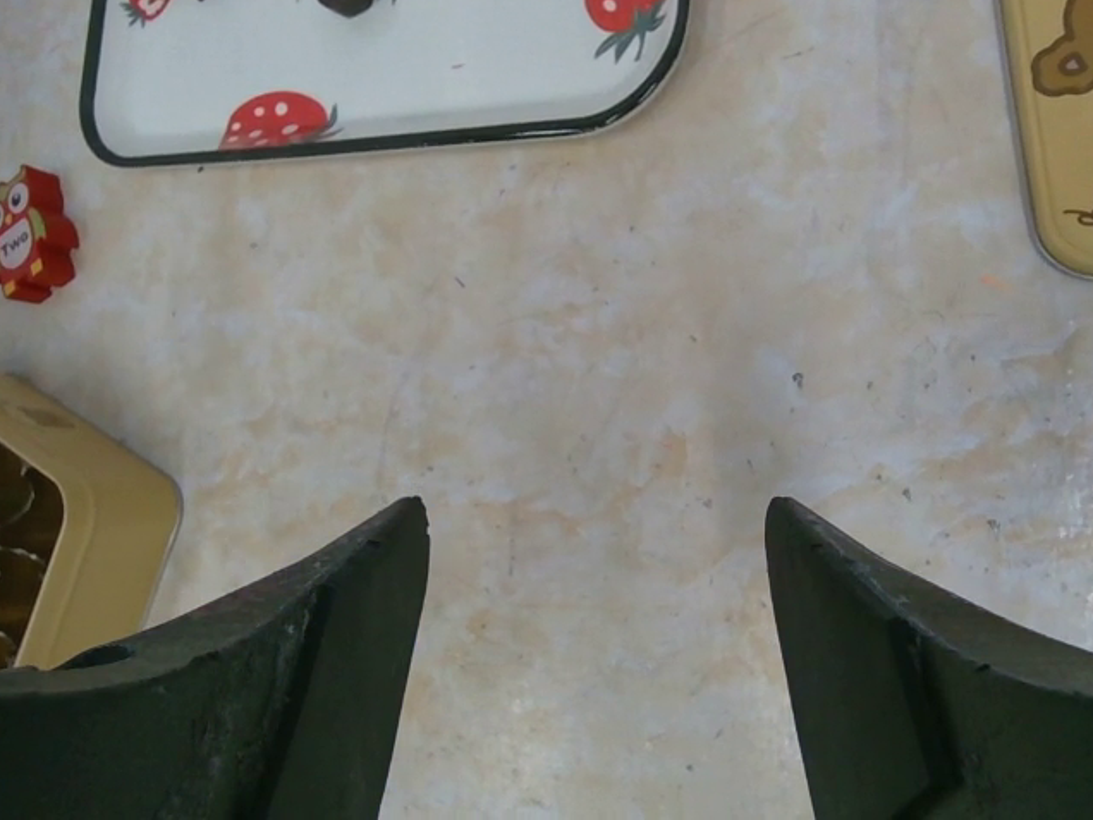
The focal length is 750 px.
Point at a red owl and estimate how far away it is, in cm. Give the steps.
Pixel: (31, 236)
Edge pixels: (19, 173), (40, 302)
Size in pixels = sqrt((40 - 19)^2 + (302 - 173)^2) = 131 px
Actual size ≈ 7.4 cm
Distance from the camera = focal length * actual size / size in pixels = 750 * 7.4 / 131 = 42.4 cm
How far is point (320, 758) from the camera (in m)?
0.092
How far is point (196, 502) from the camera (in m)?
0.385
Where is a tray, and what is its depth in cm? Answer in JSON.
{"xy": [229, 76], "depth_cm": 39.4}
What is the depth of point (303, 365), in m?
0.365
